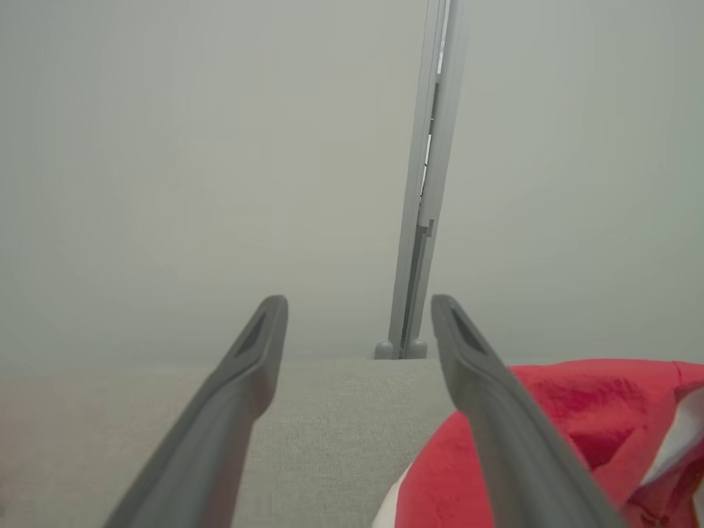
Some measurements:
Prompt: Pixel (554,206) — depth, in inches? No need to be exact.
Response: about 28 inches

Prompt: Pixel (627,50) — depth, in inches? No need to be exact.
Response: about 24 inches

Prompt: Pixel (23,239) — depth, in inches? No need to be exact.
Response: about 23 inches

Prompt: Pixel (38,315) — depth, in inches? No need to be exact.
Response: about 25 inches

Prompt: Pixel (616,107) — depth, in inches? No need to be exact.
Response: about 26 inches

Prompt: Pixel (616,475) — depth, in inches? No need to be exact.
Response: about 7 inches

